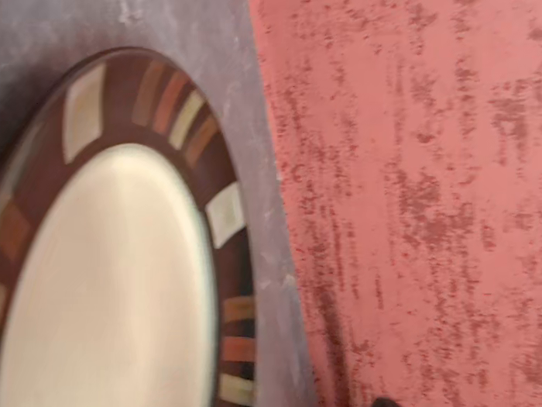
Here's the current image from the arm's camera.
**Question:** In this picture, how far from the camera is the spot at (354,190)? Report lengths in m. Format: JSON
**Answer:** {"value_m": 0.506}

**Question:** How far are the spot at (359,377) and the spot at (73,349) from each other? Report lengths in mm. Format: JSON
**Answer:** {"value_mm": 478}

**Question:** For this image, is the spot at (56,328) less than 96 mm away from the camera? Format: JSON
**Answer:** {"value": false}

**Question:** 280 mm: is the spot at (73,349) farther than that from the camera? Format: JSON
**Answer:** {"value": false}

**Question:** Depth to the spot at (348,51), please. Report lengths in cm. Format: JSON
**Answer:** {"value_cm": 44.7}

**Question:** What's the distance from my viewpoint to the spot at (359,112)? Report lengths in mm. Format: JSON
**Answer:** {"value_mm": 470}

